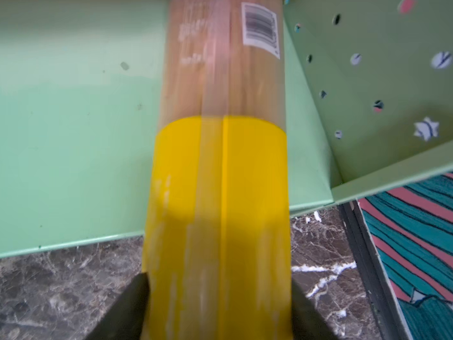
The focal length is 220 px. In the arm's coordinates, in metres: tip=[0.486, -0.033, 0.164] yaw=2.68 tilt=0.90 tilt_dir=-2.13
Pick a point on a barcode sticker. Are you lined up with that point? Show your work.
Barcode sticker: pixel (260, 29)
Spot straight below the gripper: (208, 283)
Offset right in the image: about 0.030 m
Offset up in the image: about 0.129 m
Image right, in the arm's axes = (cos(yaw), sin(yaw)) = (cos(2.68), sin(2.68)) = (-0.895, 0.445)
Image up, in the arm's axes = (-sin(yaw), cos(yaw)) = (-0.445, -0.895)
Move = offset right * image right + offset up * image up = 0.030 * (-0.895, 0.445) + 0.129 * (-0.445, -0.895) = (-0.084, -0.102) m
Target = tip + move = (0.486, -0.033) + (-0.084, -0.102) = (0.402, -0.135) m
Length of the move = sqrt((-0.084)^2 + (-0.102)^2) = 0.132 m
Lined up (within 0.02 m)? 0.132 >= 0.02, so no
